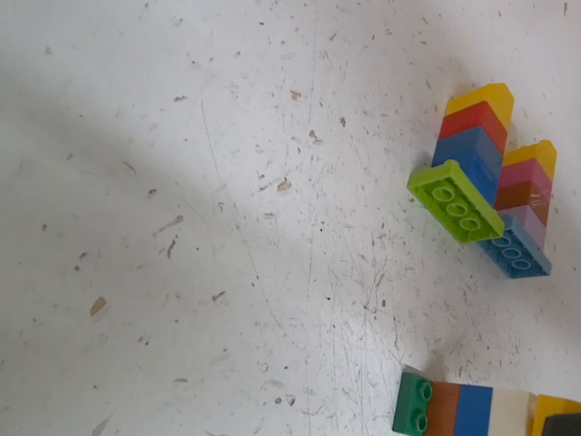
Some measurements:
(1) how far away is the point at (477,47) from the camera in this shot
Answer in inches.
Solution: about 13.6in
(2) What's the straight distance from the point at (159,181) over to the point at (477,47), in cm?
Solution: about 28.0cm
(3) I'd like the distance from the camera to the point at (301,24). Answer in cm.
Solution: about 23.5cm
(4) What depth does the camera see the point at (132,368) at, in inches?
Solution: about 6.2in
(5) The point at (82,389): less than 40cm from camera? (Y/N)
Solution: Y
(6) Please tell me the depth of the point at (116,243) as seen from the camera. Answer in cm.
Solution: about 16.3cm
